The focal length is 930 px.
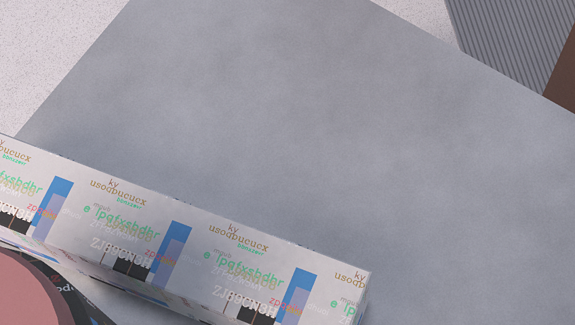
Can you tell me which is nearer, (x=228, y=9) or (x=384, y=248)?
(x=384, y=248)

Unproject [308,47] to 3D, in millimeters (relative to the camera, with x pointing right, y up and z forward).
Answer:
(11, 58, 467)

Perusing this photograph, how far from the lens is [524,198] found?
43.1 centimetres

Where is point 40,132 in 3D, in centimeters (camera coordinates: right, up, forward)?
(-12.1, 1.5, 45.9)

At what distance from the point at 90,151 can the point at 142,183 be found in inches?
1.23

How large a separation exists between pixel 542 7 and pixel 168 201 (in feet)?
6.019

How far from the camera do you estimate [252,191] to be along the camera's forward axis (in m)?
0.441

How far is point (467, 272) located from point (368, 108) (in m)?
0.092

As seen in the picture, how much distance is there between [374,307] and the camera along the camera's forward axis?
0.417 metres

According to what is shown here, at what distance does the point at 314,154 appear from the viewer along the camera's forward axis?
1.462 feet

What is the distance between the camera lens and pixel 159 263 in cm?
38.1

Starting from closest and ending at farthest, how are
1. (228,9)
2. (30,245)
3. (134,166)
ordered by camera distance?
1. (30,245)
2. (134,166)
3. (228,9)

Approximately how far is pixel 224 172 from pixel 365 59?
0.090 meters

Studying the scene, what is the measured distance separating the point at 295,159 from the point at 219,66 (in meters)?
0.064

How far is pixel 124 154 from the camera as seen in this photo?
0.452 m

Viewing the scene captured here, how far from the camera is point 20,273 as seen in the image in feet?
0.943

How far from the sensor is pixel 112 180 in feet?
1.297

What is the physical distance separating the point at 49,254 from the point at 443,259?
6.95 inches

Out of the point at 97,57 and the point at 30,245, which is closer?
the point at 30,245

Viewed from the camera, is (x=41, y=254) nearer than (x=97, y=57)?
Yes

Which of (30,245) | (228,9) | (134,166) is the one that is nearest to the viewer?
(30,245)

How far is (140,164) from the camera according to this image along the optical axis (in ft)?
1.474

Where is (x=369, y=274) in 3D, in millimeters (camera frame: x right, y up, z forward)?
(33, -45, 374)
